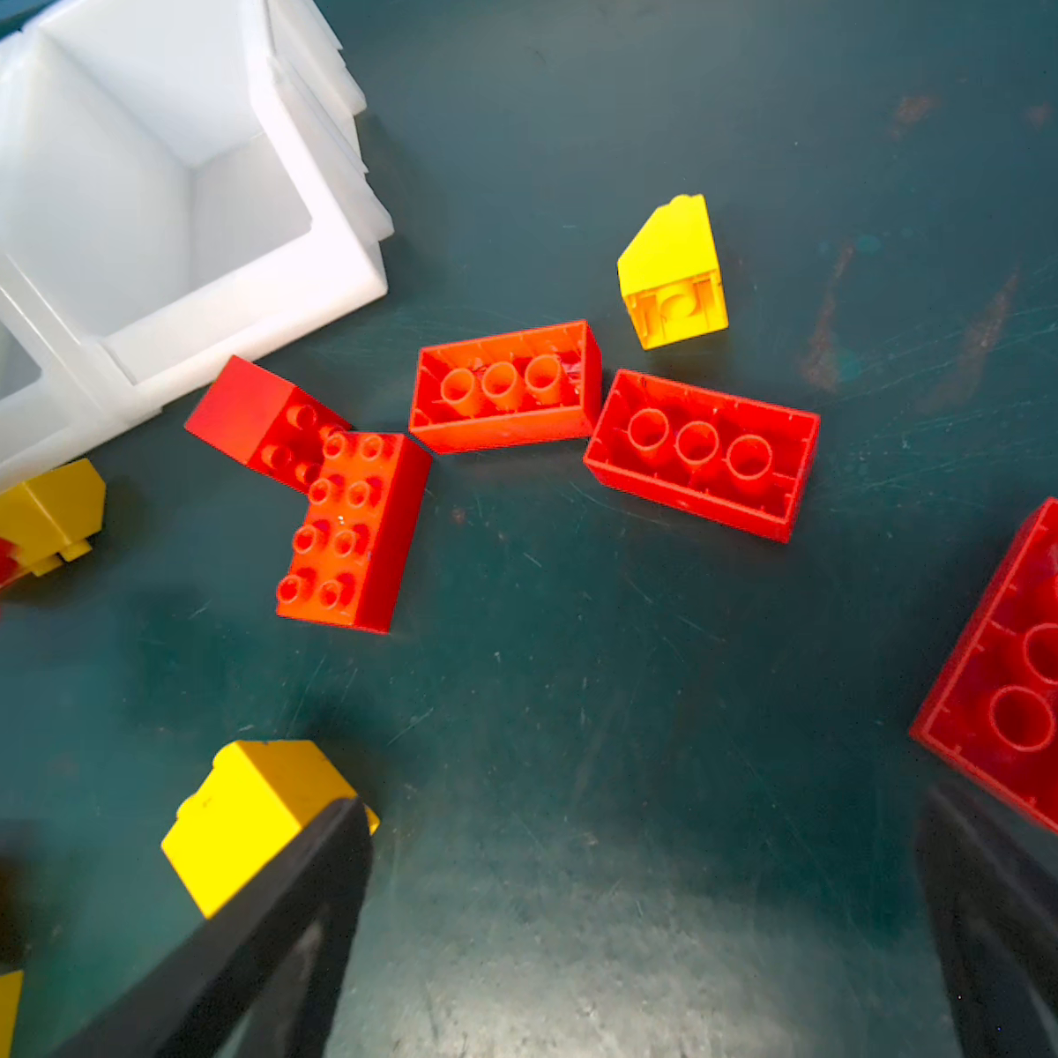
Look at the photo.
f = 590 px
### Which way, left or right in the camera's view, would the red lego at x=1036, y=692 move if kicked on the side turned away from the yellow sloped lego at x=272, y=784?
left

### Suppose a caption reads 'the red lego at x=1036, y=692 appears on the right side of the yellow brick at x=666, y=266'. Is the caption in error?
no

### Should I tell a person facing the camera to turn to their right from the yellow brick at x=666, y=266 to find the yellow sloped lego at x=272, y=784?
yes

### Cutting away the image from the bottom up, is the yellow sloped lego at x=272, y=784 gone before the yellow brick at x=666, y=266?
yes

